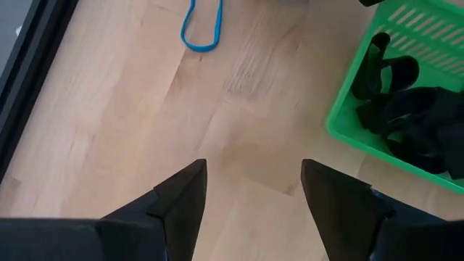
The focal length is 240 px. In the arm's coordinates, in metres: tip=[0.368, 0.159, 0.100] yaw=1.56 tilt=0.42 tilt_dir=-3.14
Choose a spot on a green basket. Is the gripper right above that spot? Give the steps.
Green basket: at (423, 22)
Where the gripper would land: (246, 162)
Gap right in the picture ≈ 0.127 m
Gap up in the picture ≈ 0.102 m
Picture right, in the arm's axes = (cos(yaw), sin(yaw)) = (cos(1.56), sin(1.56)) = (0.011, 1.000)
Picture up, in the arm's axes = (-sin(yaw), cos(yaw)) = (-1.000, 0.011)
Move = gap right * picture right + gap up * picture up = 0.127 * (0.011, 1.000) + 0.102 * (-1.000, 0.011) = (-0.101, 0.128) m
Goal = tip + move = (0.368, 0.159) + (-0.101, 0.128) = (0.267, 0.287) m
Length of the move = sqrt((-0.101)^2 + 0.128^2) = 0.163 m
Lined up (within 0.02 m)? 0.163 >= 0.02, so no
